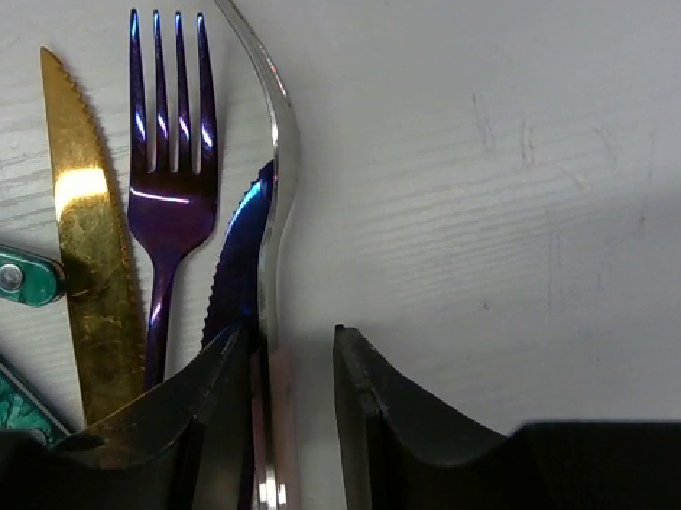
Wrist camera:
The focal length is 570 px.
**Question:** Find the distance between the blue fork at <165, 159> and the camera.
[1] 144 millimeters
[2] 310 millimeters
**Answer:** [1] 144 millimeters

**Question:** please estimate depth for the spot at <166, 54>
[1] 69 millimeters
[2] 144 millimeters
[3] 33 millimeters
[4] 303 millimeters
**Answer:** [2] 144 millimeters

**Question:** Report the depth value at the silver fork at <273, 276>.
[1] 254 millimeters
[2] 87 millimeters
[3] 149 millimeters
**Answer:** [3] 149 millimeters

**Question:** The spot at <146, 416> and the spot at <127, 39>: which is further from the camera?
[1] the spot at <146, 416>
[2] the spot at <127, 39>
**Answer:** [2] the spot at <127, 39>

